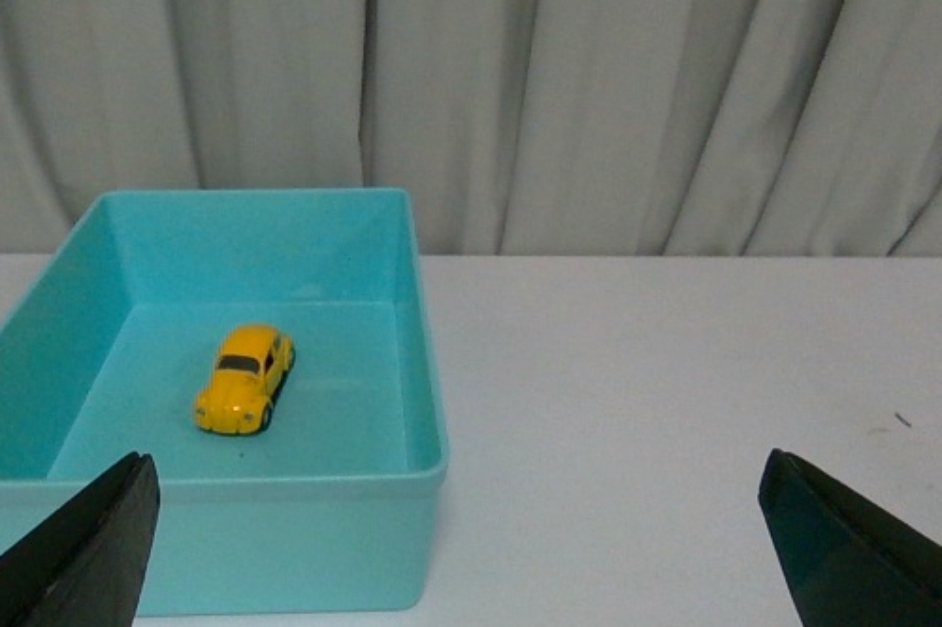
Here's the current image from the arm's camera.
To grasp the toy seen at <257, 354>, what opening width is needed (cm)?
4.2 centimetres
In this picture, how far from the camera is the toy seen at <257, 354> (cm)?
48.5 centimetres
